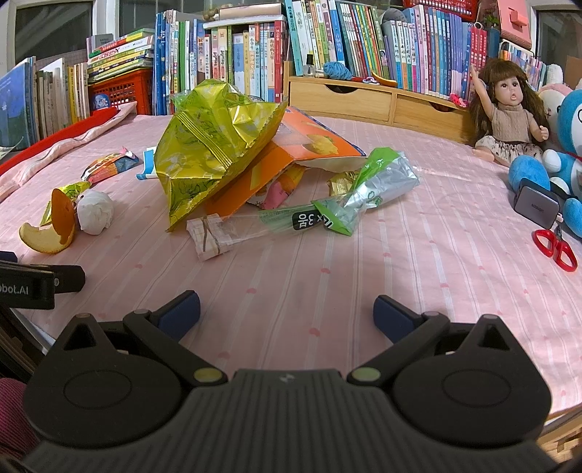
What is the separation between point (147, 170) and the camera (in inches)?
11.69

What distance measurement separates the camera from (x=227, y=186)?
22.0 cm

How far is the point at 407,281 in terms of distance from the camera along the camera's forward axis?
0.554ft

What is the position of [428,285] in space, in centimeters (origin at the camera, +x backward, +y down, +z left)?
(-16.6, 3.6, -9.7)

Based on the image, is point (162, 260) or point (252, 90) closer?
point (162, 260)

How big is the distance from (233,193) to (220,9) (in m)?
0.617

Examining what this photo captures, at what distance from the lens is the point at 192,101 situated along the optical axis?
238mm

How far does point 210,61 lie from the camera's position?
567 millimetres

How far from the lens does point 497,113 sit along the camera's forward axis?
39.6cm

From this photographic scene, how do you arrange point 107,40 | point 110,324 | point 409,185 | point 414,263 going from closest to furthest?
point 110,324 < point 414,263 < point 409,185 < point 107,40

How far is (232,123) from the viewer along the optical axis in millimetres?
211

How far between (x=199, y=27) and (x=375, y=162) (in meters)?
0.617

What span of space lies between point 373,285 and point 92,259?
0.211m

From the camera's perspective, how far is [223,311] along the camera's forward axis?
14.8cm

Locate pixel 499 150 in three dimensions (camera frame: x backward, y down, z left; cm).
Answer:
(-42.3, -17.1, -44.7)

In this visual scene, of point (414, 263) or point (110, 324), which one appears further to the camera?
point (414, 263)

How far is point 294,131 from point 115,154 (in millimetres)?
250

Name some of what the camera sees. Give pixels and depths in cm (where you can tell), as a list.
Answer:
- doll [509,112]
- wooden drawer shelf [363,102]: 54.4 cm
- clear green-tipped wrapper [327,215]
- orange bag [298,145]: 22.6 cm
- big crumpled gold-green bag [211,145]: 21.4 cm
- grey charger [537,205]
